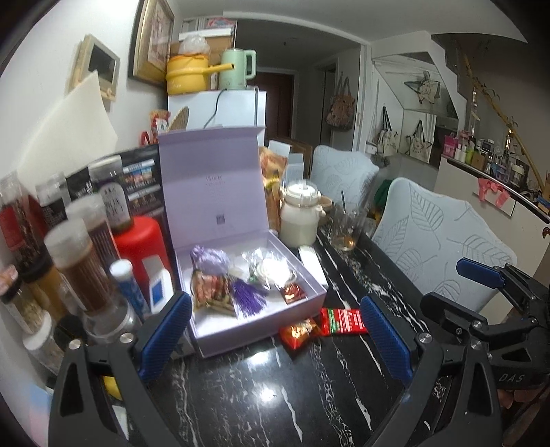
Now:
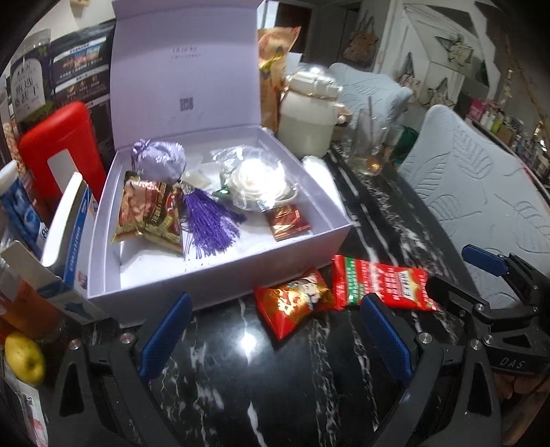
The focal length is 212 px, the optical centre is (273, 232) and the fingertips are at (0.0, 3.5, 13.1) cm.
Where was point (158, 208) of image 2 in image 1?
[220, 291]
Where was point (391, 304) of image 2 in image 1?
[358, 331]
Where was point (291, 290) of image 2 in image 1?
[297, 326]
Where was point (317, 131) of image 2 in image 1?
[306, 229]
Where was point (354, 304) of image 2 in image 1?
[334, 333]
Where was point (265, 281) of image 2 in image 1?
[284, 325]
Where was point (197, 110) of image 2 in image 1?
[228, 223]
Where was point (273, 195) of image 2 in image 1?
[283, 280]
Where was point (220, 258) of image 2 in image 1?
[257, 316]
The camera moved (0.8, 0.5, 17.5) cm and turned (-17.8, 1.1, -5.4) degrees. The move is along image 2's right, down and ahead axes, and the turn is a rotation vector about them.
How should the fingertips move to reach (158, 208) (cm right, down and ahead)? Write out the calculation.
Same point in image 1: (220, 291)
Lens distortion: too large to triangulate
Estimated depth ≈ 18.2 cm
Right of the camera ≈ -11.1 cm
Down from the camera ≈ -2.3 cm
Offset = (right, down, depth) − fingertips = (-11.1, -2.3, 18.2) − (0.0, 3.5, 13.1) = (-11.1, -5.8, 5.1) cm
Would closing now pinch that exact spot? no
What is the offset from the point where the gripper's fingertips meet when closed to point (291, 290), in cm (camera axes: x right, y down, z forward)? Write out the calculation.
Same point in image 1: (297, 326)
Lens distortion: too large to triangulate
Estimated depth ≈ 15.8 cm
Right of the camera = (x − centre x) × depth / focal length = (291 − 273) × 15.8 / 212 = 1.3 cm
Down from the camera = (y − centre y) × depth / focal length = (290 − 232) × 15.8 / 212 = 4.3 cm
Offset = (right, down, depth) − fingertips = (1.3, 4.3, 15.8) − (0.0, 3.5, 13.1) = (1.3, 0.8, 2.7) cm
Would closing now pinch that exact spot? no
